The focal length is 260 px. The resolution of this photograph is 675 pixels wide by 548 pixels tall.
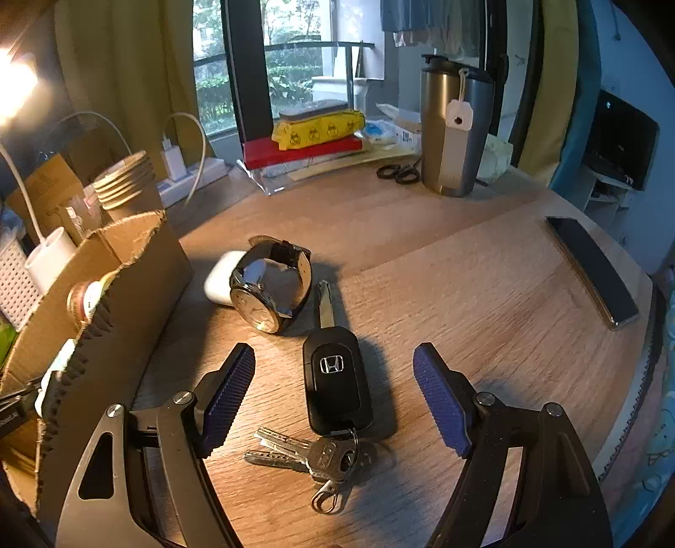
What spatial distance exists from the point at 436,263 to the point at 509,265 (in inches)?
3.06

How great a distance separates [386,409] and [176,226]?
1.054 feet

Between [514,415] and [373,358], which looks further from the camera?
[373,358]

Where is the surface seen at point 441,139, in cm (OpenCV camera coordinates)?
(11.7, -14.7, 23.5)

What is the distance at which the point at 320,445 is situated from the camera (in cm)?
11.7

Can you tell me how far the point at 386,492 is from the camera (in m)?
0.10

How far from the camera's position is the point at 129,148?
0.906ft

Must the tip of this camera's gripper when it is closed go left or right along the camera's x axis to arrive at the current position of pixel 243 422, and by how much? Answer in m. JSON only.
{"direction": "left", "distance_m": 0.055}

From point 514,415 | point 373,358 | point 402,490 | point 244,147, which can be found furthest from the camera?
point 244,147

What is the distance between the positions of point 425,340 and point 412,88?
2.38m

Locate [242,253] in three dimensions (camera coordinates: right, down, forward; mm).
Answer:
(-76, -19, 210)

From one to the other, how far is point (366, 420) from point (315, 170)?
0.33m

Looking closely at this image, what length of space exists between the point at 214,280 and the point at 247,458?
0.433ft

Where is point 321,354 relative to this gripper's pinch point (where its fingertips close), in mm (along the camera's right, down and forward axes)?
(-8, 9, 17)

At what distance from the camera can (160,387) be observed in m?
0.15

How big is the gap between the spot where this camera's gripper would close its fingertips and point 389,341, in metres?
0.05

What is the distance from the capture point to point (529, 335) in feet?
0.50

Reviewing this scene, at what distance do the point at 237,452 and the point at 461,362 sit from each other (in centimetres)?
15.1

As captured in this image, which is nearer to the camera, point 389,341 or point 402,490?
point 402,490

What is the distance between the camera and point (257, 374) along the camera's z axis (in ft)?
0.51

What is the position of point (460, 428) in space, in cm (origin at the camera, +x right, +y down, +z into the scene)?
(3.8, 4.6, 6.2)

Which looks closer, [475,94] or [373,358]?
[373,358]

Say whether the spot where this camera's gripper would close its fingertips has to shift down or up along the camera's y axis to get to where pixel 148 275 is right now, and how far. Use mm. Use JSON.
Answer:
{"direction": "up", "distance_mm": 36}

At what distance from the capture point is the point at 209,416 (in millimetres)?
65

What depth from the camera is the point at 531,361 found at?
13.9 cm

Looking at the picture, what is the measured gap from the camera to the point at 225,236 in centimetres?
26.7

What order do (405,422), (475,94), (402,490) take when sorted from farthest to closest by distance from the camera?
(475,94) → (405,422) → (402,490)
